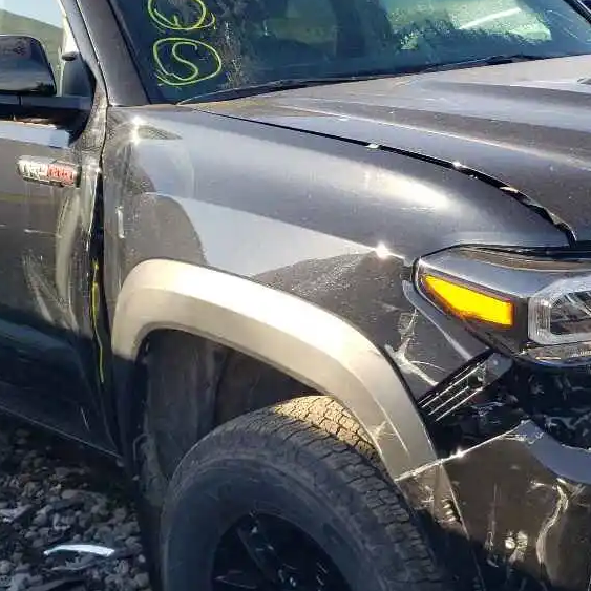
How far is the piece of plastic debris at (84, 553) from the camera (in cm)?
429.3
